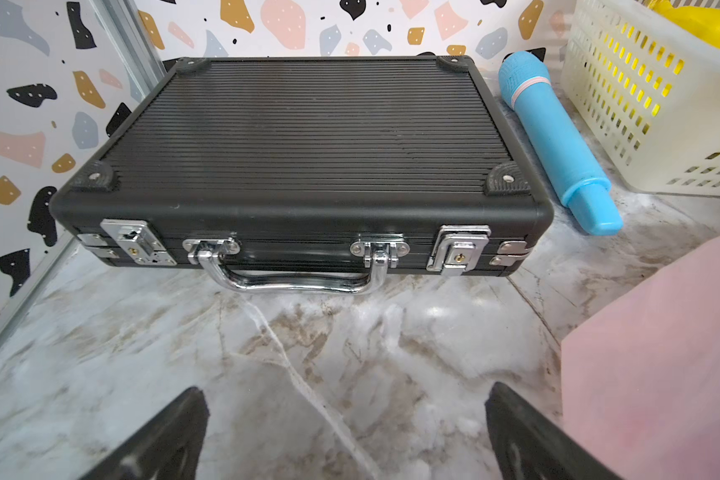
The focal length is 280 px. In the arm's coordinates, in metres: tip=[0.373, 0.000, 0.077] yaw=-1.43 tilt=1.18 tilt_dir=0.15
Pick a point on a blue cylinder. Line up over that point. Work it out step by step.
Blue cylinder: pixel (580, 182)
Spot straight below the gripper: (349, 433)
Gap right in the image: about 0.177 m
Gap up in the image: about 0.144 m
Image right, in the arm's axes = (cos(yaw), sin(yaw)) = (cos(-1.43), sin(-1.43)) = (0.140, -0.990)
Image up, in the arm's axes = (-sin(yaw), cos(yaw)) = (0.990, 0.140)
Move = gap right * image right + gap up * image up = 0.177 * (0.140, -0.990) + 0.144 * (0.990, 0.140) = (0.167, -0.155) m
Target = tip + move = (0.373, 0.000) + (0.167, -0.155) = (0.540, -0.155) m
Distance to move = sqrt(0.167^2 + (-0.155)^2) = 0.228 m
Lined up to begin with (within 0.02 m)? 0.228 >= 0.02, so no
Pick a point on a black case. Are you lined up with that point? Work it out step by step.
Black case: pixel (299, 157)
Spot straight below the gripper: (349, 433)
Gap right in the image: about -0.030 m
Gap up in the image: about 0.130 m
Image right, in the arm's axes = (cos(yaw), sin(yaw)) = (cos(-1.43), sin(-1.43)) = (0.140, -0.990)
Image up, in the arm's axes = (-sin(yaw), cos(yaw)) = (0.990, 0.140)
Move = gap right * image right + gap up * image up = -0.030 * (0.140, -0.990) + 0.130 * (0.990, 0.140) = (0.125, 0.048) m
Target = tip + move = (0.373, 0.000) + (0.125, 0.048) = (0.498, 0.048) m
Distance to move = sqrt(0.125^2 + 0.048^2) = 0.134 m
Lined up (within 0.02 m)? 0.134 >= 0.02, so no
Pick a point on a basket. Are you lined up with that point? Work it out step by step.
Basket: pixel (658, 92)
Spot straight below the gripper: (349, 433)
Gap right in the image: about 0.227 m
Gap up in the image: about 0.184 m
Image right, in the arm's axes = (cos(yaw), sin(yaw)) = (cos(-1.43), sin(-1.43)) = (0.140, -0.990)
Image up, in the arm's axes = (-sin(yaw), cos(yaw)) = (0.990, 0.140)
Move = gap right * image right + gap up * image up = 0.227 * (0.140, -0.990) + 0.184 * (0.990, 0.140) = (0.214, -0.199) m
Target = tip + move = (0.373, 0.000) + (0.214, -0.199) = (0.587, -0.199) m
Distance to move = sqrt(0.214^2 + (-0.199)^2) = 0.292 m
Lined up (within 0.02 m)? 0.292 >= 0.02, so no
